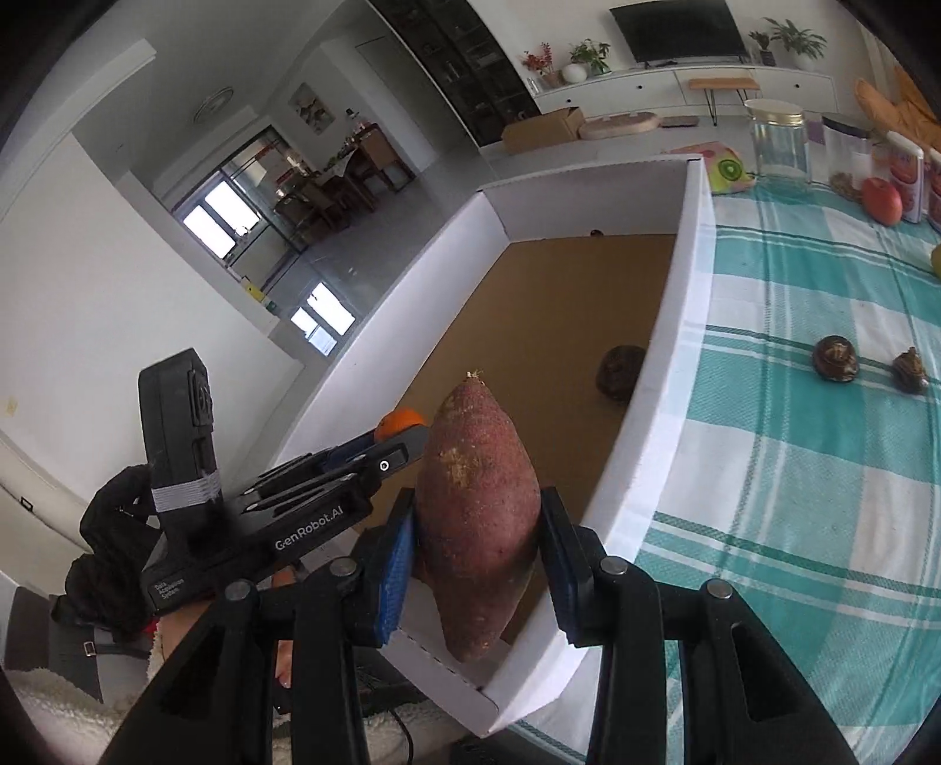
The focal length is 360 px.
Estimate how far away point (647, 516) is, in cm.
20.9
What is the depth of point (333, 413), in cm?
35.6
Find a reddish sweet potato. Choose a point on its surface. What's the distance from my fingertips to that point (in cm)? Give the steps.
Where the fingertips would meet: at (479, 504), depth ≈ 12.9 cm
Reddish sweet potato: at (478, 506), depth ≈ 9.4 cm
Forward = object depth − fingertip depth = 9.4 − 12.9 = -3.5 cm
Right of the fingertips ≈ -0.1 cm
Down from the fingertips ≈ -1.0 cm
Total distance = √(forward² + right² + down²) = √((-3.5)² + (-0.1)² + (-1.0)²) = 3.6 cm
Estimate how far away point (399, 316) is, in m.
0.39
